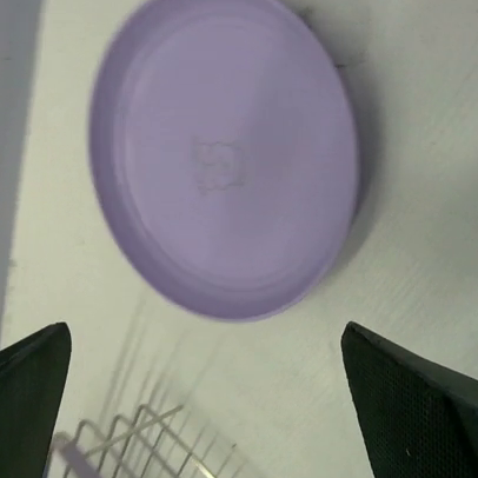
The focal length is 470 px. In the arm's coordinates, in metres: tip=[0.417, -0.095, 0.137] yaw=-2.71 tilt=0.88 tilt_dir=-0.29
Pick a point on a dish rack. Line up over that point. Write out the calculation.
Dish rack: at (154, 476)
Where the gripper would land: (376, 237)
Error right in the image ≈ -0.181 m
Error up in the image ≈ -0.272 m
Image right, in the arm's axes = (cos(yaw), sin(yaw)) = (cos(-2.71), sin(-2.71)) = (-0.908, -0.418)
Image up, in the arm's axes = (-sin(yaw), cos(yaw)) = (0.418, -0.908)
Move = error right × image right + error up × image up = -0.181 × (-0.908, -0.418) + (-0.272) × (0.418, -0.908) = (0.051, 0.323) m
Goal = tip + move = (0.417, -0.095) + (0.051, 0.323) = (0.468, 0.228) m
Length of the move = √(0.051² + 0.323²) = 0.327 m
Already lined up (within 0.02 m)? 0.327 ≥ 0.02, so no
